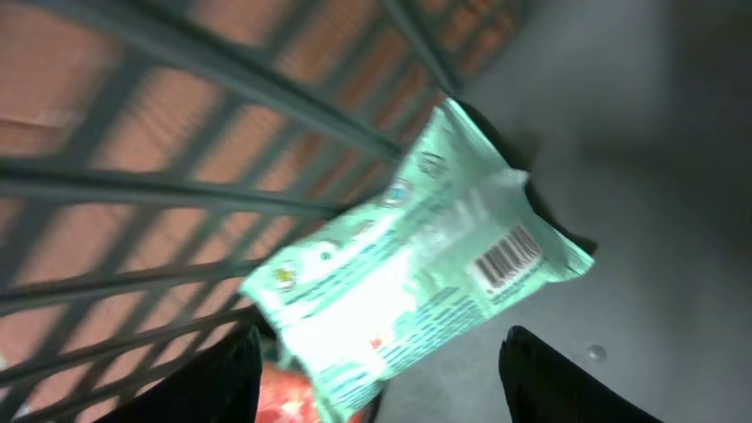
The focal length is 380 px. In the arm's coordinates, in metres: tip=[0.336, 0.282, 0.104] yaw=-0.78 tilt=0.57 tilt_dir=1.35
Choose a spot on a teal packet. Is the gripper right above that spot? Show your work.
Teal packet: pixel (416, 266)
Where the gripper would land: (418, 306)
Error right in the image ≈ -0.001 m
Error up in the image ≈ 0.015 m
Image right, in the arm's axes = (cos(yaw), sin(yaw)) = (cos(-0.78), sin(-0.78)) = (0.711, -0.703)
Image up, in the arm's axes = (-sin(yaw), cos(yaw)) = (0.703, 0.711)
Move = error right × image right + error up × image up = -0.001 × (0.711, -0.703) + 0.015 × (0.703, 0.711) = (0.010, 0.011) m
Goal = tip + move = (0.336, 0.282) + (0.010, 0.011) = (0.346, 0.293) m
Distance to move = √(0.010² + 0.011²) = 0.015 m
Lined up (within 0.02 m)? 0.015 < 0.02, so yes
